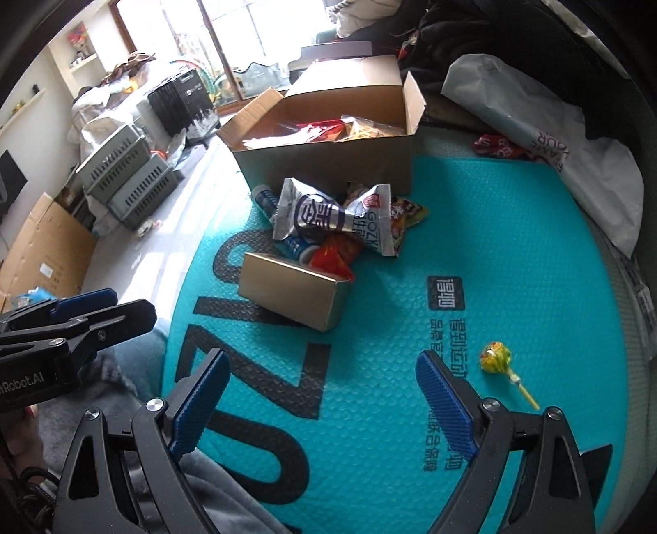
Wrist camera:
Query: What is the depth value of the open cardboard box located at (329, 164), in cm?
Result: 28.1 cm
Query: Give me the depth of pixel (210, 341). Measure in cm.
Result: 24.8 cm
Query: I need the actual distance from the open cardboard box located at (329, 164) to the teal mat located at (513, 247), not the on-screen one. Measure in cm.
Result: 24.1 cm
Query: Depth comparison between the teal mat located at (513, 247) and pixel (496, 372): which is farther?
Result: the teal mat located at (513, 247)
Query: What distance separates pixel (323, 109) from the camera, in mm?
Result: 417 mm
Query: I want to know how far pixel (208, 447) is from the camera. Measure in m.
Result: 0.189 m
